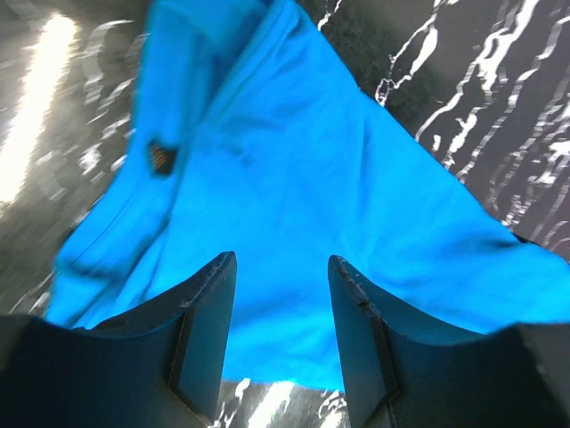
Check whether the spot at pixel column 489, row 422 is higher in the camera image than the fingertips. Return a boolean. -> False.
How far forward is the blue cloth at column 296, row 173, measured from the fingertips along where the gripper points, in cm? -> 7.3 centimeters ahead.
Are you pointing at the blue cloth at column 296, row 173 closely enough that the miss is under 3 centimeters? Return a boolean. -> True
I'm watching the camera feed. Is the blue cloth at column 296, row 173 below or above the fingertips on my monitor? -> In the image, the blue cloth at column 296, row 173 is above the fingertips.
